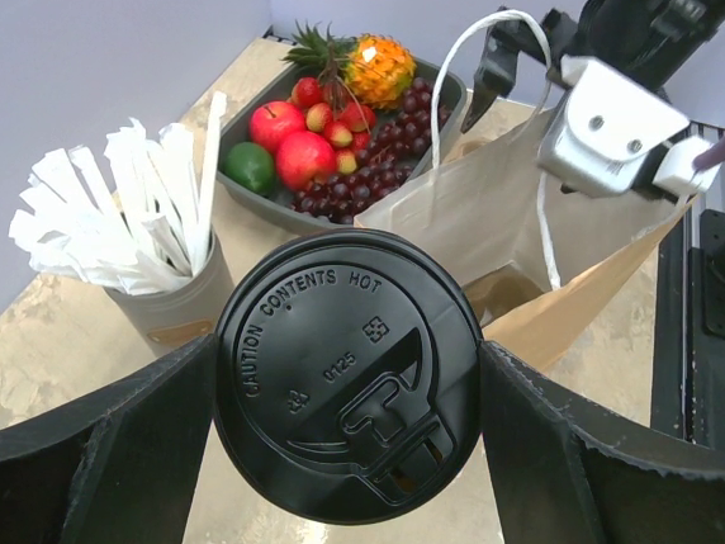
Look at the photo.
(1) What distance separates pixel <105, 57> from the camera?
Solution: 23 in
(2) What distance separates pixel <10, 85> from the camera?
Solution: 19 in
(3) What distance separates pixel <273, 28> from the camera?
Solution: 36 in
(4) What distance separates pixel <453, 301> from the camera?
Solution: 6 in
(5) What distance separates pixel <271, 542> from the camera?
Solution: 17 in
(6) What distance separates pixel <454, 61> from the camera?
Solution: 33 in
